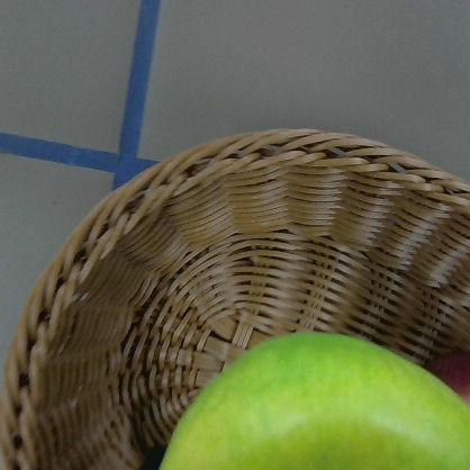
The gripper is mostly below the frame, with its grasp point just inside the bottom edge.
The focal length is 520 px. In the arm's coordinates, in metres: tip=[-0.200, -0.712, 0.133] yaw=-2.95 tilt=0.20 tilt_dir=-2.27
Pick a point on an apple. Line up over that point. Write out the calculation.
Apple: pixel (322, 437)
Spot straight below the gripper: (319, 458)
Offset right in the image ≈ -0.008 m
Offset up in the image ≈ 0.019 m
Image right, in the arm's axes = (cos(yaw), sin(yaw)) = (cos(-2.95), sin(-2.95)) = (-0.982, -0.190)
Image up, in the arm's axes = (-sin(yaw), cos(yaw)) = (0.190, -0.982)
Move = offset right * image right + offset up * image up = -0.008 * (-0.982, -0.190) + 0.019 * (0.190, -0.982) = (0.011, -0.017) m
Target = tip + move = (-0.200, -0.712) + (0.011, -0.017) = (-0.189, -0.729) m
Length of the move = sqrt(0.011^2 + (-0.017)^2) = 0.02025 m
Lined up before the move (within 0.02 m)? 0.02025 >= 0.02, so no
